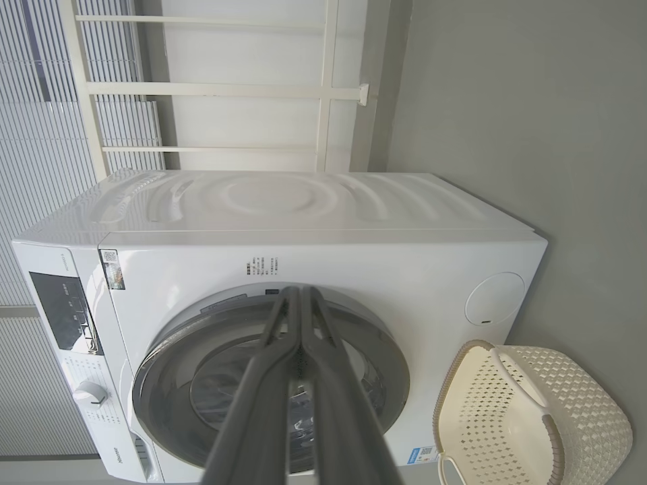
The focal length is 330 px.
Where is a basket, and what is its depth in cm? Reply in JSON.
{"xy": [530, 423], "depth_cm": 59.3}
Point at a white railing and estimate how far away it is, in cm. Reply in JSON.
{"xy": [257, 93], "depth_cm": 124.1}
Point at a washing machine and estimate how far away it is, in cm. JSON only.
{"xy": [161, 261], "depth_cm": 47.4}
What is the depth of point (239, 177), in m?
0.839
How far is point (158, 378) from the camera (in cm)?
52.0
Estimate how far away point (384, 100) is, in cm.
112.5
